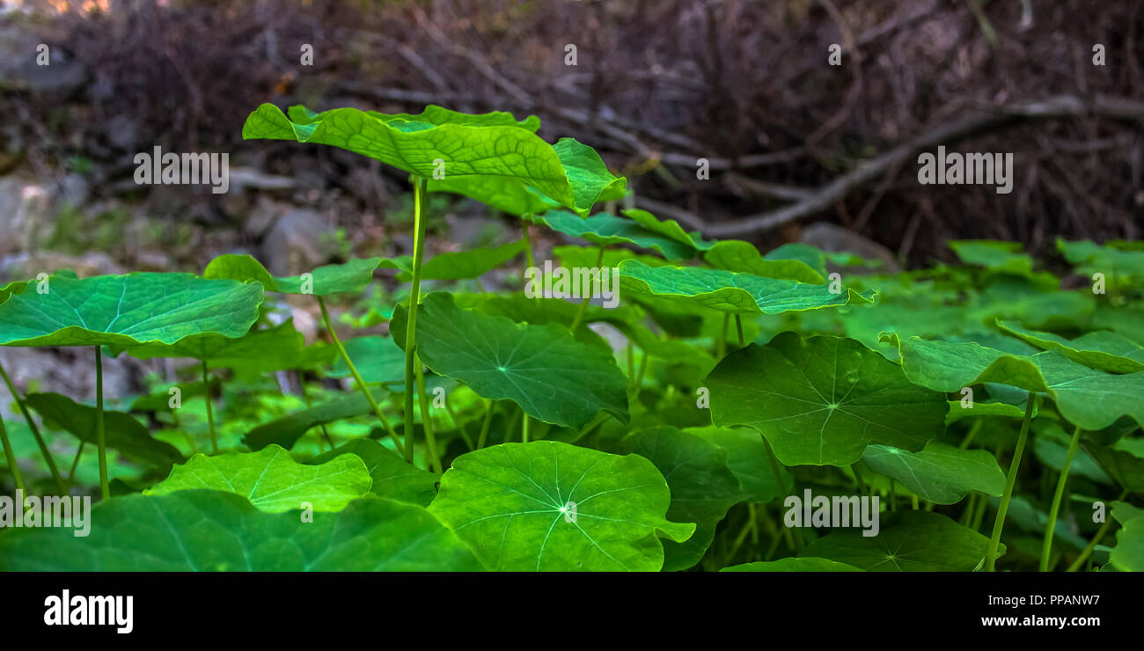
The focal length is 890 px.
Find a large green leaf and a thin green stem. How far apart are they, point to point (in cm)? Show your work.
Large green leaf: at (452, 149), depth ≈ 22.7 cm
Thin green stem: at (414, 313), depth ≈ 24.9 cm
Gap across the image ≈ 4.4 cm
Depth gap = 24.9 − 22.7 = 2.2 cm
Distance = √(gap across the image² + depth gap²) = √(4.4² + 2.2²) = 4.9 cm
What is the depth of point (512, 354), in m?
0.293
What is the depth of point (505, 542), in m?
0.215
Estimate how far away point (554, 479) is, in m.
0.237
